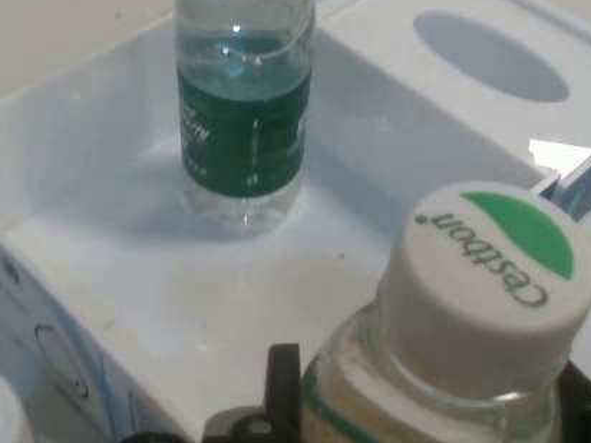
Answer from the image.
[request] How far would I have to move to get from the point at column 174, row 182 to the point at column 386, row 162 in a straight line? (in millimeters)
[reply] 112
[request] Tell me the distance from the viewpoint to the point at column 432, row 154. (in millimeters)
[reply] 423
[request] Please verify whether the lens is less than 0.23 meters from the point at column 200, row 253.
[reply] No
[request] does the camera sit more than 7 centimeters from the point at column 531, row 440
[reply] Yes
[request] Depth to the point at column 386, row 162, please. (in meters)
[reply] 0.45
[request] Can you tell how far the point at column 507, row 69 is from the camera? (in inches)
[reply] 18
